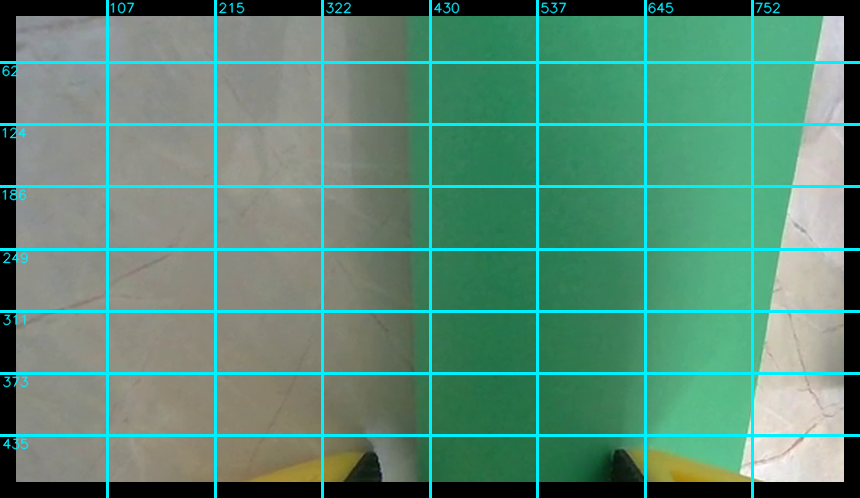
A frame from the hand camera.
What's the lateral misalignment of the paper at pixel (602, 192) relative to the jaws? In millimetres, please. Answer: That's 17 millimeters to the right.
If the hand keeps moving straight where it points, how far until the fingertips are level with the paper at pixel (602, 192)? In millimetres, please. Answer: Looks like 20 millimeters.
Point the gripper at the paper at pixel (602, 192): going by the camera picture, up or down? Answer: Up, toward the paper at pixel (602, 192).
